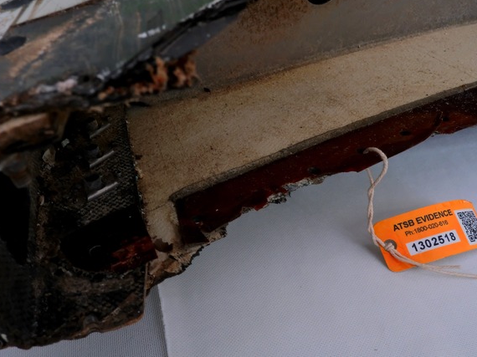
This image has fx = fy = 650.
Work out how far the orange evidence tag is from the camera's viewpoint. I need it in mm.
Roughly 550 mm

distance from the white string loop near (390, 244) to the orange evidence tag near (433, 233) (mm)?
Roughly 43 mm

